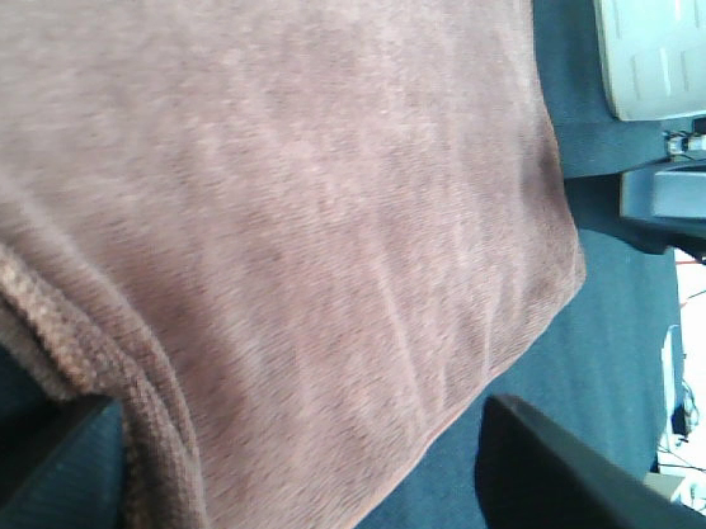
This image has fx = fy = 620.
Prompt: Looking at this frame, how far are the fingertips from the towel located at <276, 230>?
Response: 5.5 cm

